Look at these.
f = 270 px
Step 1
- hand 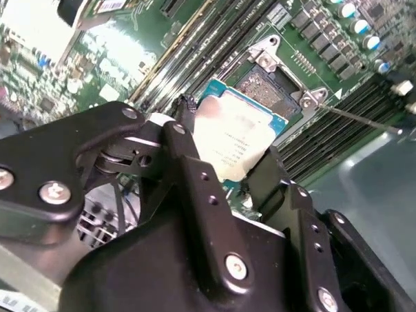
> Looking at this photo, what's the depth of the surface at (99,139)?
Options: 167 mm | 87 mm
87 mm
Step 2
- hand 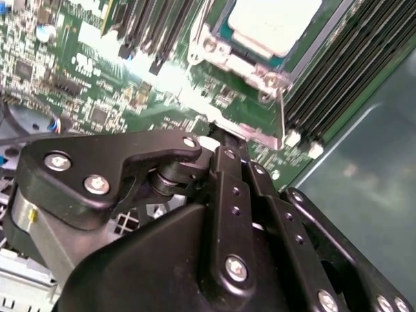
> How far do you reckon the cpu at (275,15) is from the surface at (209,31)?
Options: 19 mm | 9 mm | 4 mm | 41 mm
41 mm
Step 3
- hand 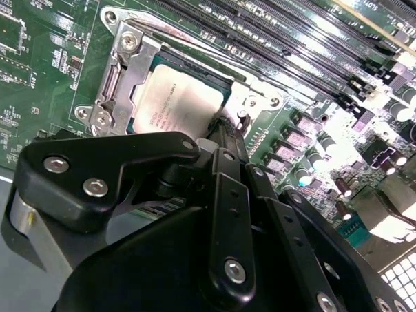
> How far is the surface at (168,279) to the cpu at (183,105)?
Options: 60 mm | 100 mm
100 mm
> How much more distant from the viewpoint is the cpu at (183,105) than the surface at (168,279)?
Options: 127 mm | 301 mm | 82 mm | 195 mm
82 mm
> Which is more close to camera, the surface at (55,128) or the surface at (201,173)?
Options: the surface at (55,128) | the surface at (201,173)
the surface at (201,173)
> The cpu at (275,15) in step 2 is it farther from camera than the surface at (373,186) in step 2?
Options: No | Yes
No
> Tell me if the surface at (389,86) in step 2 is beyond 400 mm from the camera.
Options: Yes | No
No
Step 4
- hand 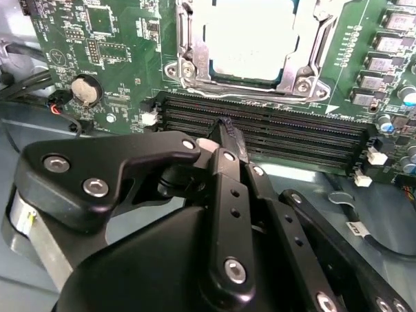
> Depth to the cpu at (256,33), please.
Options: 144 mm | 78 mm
144 mm
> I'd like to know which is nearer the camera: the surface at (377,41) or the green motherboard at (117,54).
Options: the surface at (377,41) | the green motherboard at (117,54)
the surface at (377,41)
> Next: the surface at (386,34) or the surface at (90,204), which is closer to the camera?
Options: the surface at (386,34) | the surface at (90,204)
the surface at (90,204)
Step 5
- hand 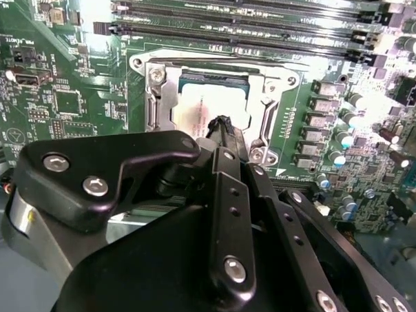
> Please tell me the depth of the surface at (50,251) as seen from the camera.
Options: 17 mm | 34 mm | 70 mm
70 mm
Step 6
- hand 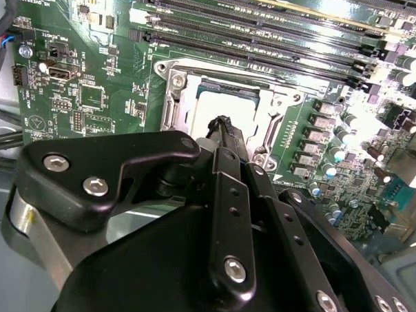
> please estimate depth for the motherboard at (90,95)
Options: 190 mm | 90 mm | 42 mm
190 mm
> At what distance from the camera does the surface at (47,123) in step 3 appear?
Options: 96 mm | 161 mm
161 mm
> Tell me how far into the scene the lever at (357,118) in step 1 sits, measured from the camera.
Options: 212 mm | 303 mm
212 mm
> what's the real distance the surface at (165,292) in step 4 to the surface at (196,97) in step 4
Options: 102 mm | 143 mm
143 mm
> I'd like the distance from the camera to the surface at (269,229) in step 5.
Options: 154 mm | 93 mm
93 mm
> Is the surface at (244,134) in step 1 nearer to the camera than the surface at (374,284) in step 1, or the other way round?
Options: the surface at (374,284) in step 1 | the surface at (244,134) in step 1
the surface at (374,284) in step 1
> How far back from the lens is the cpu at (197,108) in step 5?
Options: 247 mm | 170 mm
170 mm
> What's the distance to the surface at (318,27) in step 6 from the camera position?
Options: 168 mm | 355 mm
168 mm
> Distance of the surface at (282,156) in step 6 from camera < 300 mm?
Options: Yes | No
Yes
